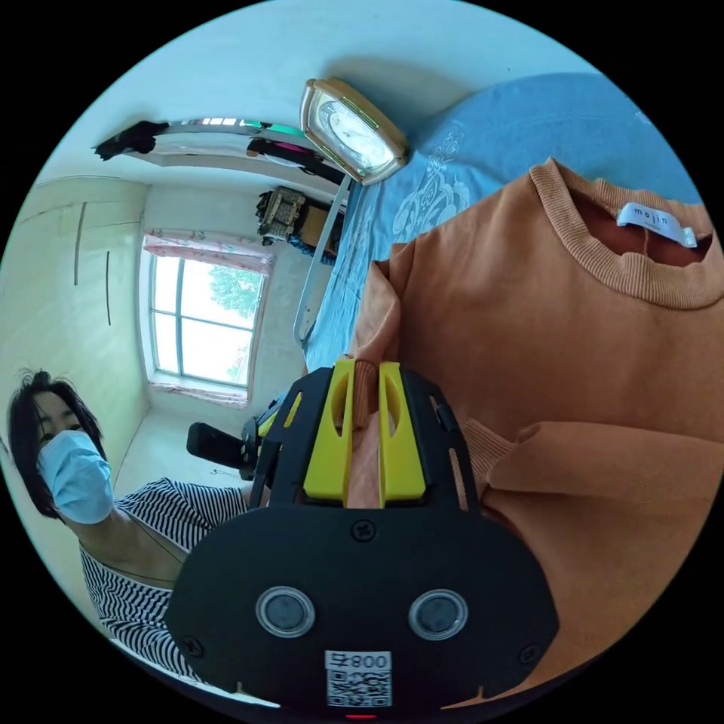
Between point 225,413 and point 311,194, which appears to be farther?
point 225,413

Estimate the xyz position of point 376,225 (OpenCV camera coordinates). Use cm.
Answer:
(4.3, -53.0, 68.9)

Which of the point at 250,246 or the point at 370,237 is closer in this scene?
the point at 370,237

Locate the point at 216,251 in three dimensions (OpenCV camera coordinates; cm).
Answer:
(-251.3, -194.6, 273.4)

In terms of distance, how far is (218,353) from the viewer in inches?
151.74

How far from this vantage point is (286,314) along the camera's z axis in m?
3.716

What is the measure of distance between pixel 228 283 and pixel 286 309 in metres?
1.219

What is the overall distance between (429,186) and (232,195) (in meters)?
3.712

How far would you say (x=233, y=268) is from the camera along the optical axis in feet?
10.156

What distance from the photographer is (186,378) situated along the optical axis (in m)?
3.827

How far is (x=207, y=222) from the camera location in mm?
2397

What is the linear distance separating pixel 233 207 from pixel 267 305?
183.6 centimetres

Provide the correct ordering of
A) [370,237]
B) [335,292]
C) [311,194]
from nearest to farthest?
[370,237] → [335,292] → [311,194]

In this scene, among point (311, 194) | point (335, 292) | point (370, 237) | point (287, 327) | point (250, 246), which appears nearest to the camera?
point (370, 237)

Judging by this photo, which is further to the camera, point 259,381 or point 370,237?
point 259,381

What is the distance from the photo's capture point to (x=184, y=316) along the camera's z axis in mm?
3263

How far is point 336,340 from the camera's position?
0.871 meters

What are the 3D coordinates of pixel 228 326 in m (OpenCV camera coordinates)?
(-2.694, -0.811, 3.644)

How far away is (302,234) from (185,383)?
4.064 m

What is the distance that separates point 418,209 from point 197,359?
5.044 metres

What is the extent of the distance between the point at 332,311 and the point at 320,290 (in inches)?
114.70

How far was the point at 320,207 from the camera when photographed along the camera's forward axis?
92.38 inches

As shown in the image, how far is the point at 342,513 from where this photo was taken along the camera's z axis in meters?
0.049
